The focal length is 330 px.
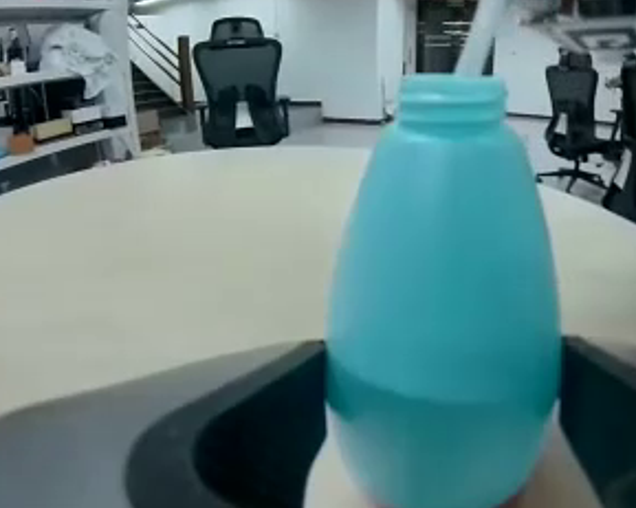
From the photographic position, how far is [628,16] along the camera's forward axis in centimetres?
8.2

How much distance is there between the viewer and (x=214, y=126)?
2012mm

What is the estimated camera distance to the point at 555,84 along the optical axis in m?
1.756

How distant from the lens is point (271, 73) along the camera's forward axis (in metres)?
1.833

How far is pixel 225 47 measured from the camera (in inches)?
66.89

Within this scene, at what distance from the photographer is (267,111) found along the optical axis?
194.9 cm

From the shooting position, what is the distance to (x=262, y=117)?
195.4 cm

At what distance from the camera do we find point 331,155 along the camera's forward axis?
1.794ft
